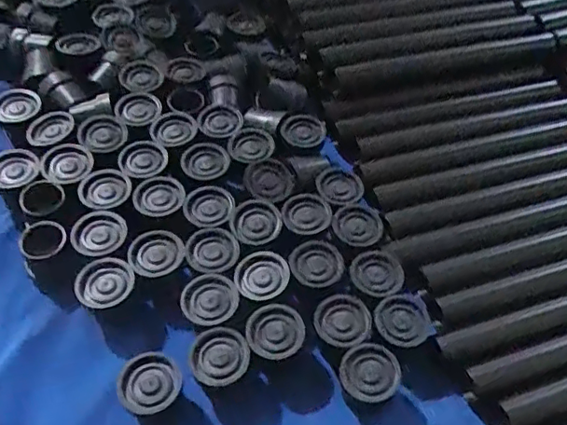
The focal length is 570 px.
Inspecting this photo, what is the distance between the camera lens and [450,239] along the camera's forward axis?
0.410 meters

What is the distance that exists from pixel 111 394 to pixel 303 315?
0.412ft

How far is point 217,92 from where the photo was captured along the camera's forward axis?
0.468 m

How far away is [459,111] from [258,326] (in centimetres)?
27.1

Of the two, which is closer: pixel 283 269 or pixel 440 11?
pixel 283 269

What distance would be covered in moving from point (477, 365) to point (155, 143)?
27.2 centimetres

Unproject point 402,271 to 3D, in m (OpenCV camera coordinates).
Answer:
(0.081, 0.040, 0.384)

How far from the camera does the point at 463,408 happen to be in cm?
34.5

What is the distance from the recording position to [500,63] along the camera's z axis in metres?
0.527

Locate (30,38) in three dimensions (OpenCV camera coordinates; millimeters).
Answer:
(-201, -138, 468)

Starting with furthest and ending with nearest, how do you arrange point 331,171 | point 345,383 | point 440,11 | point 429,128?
1. point 440,11
2. point 429,128
3. point 331,171
4. point 345,383

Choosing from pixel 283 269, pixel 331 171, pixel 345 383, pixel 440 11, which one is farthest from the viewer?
pixel 440 11

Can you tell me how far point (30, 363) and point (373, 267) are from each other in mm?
224

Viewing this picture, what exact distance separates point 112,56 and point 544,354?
1.246ft

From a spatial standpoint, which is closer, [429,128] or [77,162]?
[77,162]

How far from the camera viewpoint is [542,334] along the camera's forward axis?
0.368 metres

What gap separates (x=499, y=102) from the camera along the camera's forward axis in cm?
50.7

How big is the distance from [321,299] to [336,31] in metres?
0.271

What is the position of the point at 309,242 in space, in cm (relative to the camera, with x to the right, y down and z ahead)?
(1.7, 2.0, 38.5)

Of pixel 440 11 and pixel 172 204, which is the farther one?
pixel 440 11

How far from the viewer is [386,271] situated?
1.251 ft

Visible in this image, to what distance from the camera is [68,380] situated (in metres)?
0.357

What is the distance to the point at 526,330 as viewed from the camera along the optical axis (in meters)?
0.369
